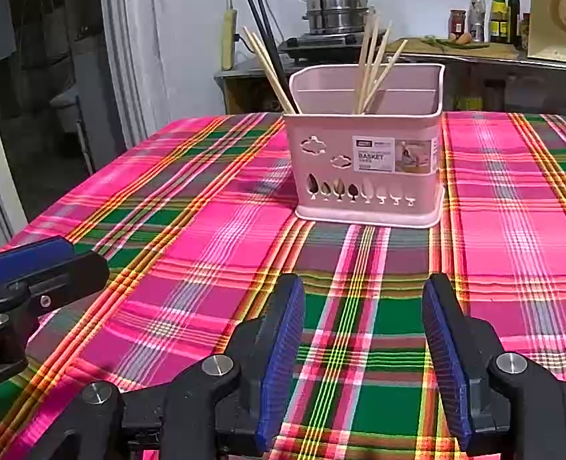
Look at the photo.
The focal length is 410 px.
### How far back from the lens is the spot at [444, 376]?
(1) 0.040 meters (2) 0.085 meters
(2) 0.085 meters

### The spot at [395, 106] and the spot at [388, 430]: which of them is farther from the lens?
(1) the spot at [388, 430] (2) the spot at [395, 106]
(2) the spot at [395, 106]

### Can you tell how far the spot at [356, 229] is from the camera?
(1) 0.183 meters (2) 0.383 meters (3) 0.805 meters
(2) 0.383 meters

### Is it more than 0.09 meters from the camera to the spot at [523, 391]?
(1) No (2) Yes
(1) No

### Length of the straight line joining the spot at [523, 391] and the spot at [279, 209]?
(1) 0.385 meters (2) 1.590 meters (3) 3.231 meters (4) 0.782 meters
(1) 0.385 meters

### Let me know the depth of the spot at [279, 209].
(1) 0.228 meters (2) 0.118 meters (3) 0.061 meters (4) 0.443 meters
(4) 0.443 meters

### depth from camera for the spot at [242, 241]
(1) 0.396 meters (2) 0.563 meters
(1) 0.396 meters

